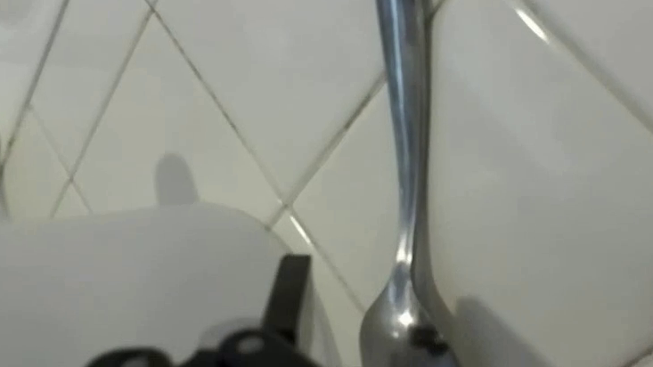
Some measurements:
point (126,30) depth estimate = 30.1 centimeters
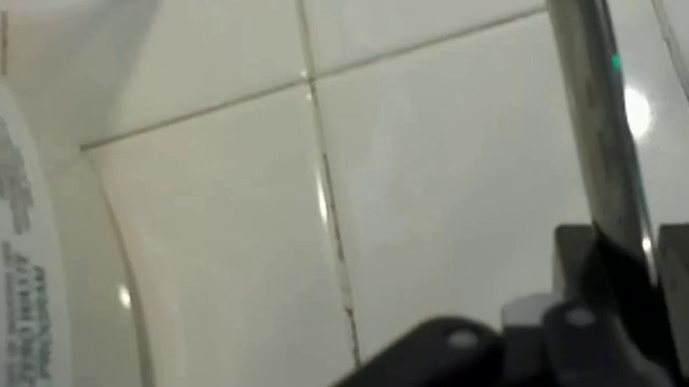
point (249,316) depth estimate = 25.4 centimeters
